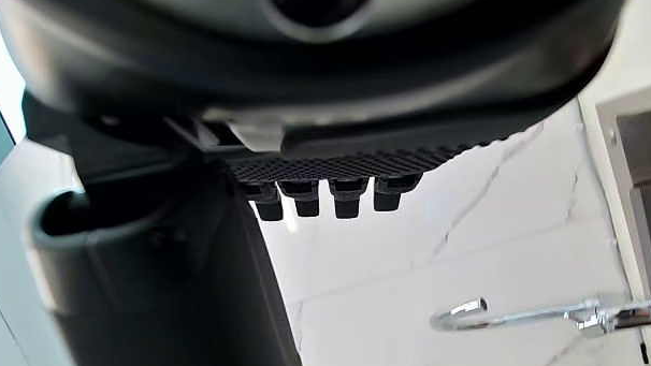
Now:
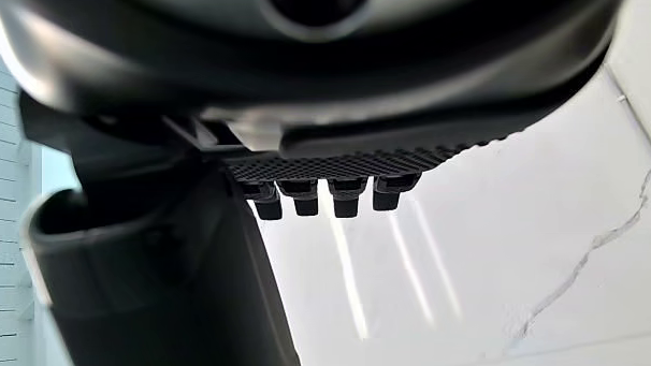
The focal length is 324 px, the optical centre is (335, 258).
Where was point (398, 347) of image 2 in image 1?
[341, 265]
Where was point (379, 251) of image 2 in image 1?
hidden
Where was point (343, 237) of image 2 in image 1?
hidden
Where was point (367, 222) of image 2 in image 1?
hidden
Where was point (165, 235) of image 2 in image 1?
on the gripper
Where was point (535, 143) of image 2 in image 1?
hidden
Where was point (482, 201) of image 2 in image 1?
hidden
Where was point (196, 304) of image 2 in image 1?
on the gripper
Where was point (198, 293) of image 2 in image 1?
on the gripper
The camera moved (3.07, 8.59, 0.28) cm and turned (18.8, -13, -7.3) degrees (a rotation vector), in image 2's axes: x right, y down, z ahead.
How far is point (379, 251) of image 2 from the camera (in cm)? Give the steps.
Same point in image 1: hidden, so can't triangulate
Depth by eye ≈ 77.0 cm
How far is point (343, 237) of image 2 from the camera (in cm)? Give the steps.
Same point in image 1: hidden, so can't triangulate
Depth by eye ≈ 84.0 cm
